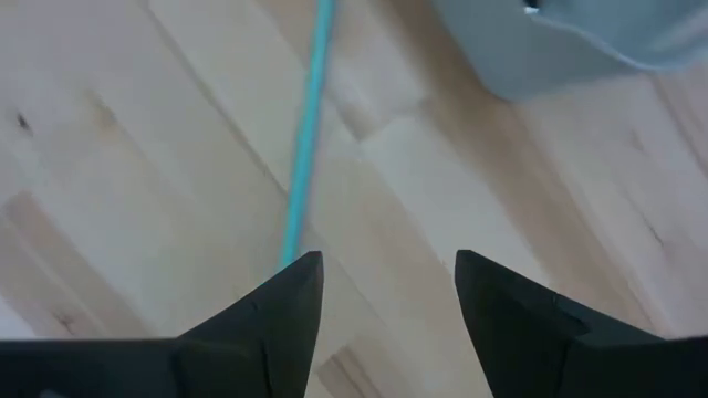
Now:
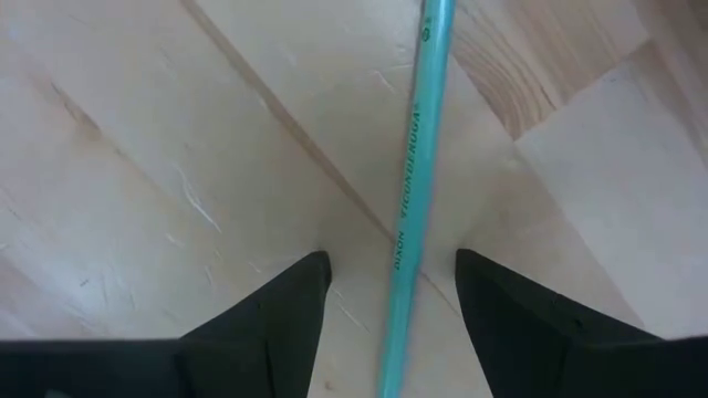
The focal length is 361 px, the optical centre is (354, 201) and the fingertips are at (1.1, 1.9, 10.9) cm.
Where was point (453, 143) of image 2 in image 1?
[325, 147]
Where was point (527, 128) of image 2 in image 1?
[364, 136]
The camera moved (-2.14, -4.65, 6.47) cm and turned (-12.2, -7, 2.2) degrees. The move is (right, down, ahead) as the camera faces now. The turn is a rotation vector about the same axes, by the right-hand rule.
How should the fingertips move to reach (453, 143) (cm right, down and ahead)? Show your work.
Match in image 1: (325, 147)
Lens distortion: small
Corrected for the turn = (325, 147) rotated by (12.2, 7, -2.2) degrees = (365, 65)
Parallax in x = 365 - 453 = -88 px
Pixels from centre = 365 - 354 = 11 px
Depth = (focal length × move right - pixels from centre × move ahead) / parallax = (361 × (-2.14) - 11 × 6.47) / (-88) = (-772.54 - 71.17) / (-88) = -843.71 / (-88) = 9.6 cm
Right of the camera = (x - centre x) × depth / focal length = (453 - 354) × 9.6 / 361 = 2.6 cm
Down from the camera = (y - centre y) × depth / focal length = (143 - 201) × 9.6 / 361 = -1.5 cm
Offset = (right, down, depth) - fingertips = (2.6, -1.5, 9.6) - (1.1, 1.9, 10.9) = (1.5, -3.4, -1.3) cm
Between the fingers? no
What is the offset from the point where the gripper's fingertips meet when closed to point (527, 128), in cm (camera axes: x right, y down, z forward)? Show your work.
Match in image 1: (364, 136)
Lens distortion: small
Corrected for the turn = (364, 136) rotated by (12.2, 7, -2.2) degrees = (407, 50)
Parallax in x = 407 - 527 = -120 px
Pixels from centre = 407 - 354 = 53 px
Depth = (focal length × move right - pixels from centre × move ahead) / parallax = (361 × (-2.14) - 53 × 6.47) / (-120) = (-772.54 - 342.91) / (-120) = -1115.45 / (-120) = 9.3 cm
Right of the camera = (x - centre x) × depth / focal length = (527 - 354) × 9.3 / 361 = 4.5 cm
Down from the camera = (y - centre y) × depth / focal length = (128 - 201) × 9.3 / 361 = -1.9 cm
Offset = (right, down, depth) - fingertips = (4.5, -1.9, 9.3) - (1.1, 1.9, 10.9) = (3.4, -3.8, -1.6) cm
Between the fingers? no
